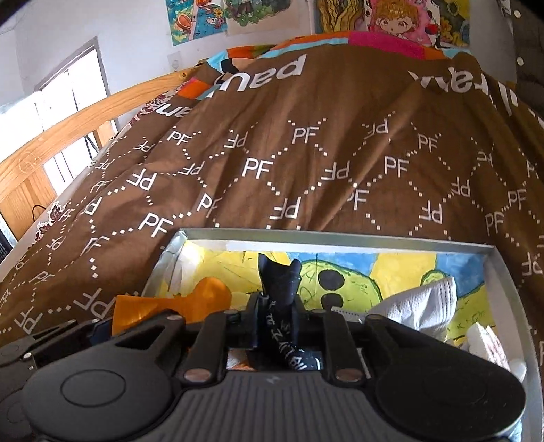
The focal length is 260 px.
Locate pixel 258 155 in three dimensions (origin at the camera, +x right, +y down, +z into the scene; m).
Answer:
(-0.017, -0.083, 0.318)

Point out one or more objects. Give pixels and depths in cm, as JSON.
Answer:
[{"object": "dark printed cloth", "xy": [279, 310], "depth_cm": 11.1}, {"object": "box", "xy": [340, 237], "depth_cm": 24.0}]

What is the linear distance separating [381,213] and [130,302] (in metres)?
0.255

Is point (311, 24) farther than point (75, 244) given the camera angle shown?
Yes

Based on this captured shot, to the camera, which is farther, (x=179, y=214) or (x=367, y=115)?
(x=367, y=115)

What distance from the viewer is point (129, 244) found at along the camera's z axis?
235 mm

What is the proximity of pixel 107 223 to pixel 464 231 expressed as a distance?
41.1 centimetres

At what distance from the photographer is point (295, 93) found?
1.168ft

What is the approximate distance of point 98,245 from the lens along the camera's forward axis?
21.9 cm

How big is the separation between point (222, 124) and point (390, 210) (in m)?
0.277

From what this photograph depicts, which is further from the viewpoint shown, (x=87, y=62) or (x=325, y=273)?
(x=87, y=62)

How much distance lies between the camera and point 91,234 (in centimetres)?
23.7

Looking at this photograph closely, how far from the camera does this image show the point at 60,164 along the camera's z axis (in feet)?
4.700

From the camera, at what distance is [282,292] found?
4.56 inches

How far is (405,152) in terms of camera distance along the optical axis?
11.40 inches

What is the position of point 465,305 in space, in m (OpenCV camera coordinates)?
(0.194, 0.081, 0.193)

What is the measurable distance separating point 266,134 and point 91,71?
1341 millimetres

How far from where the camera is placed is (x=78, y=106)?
3.698 ft
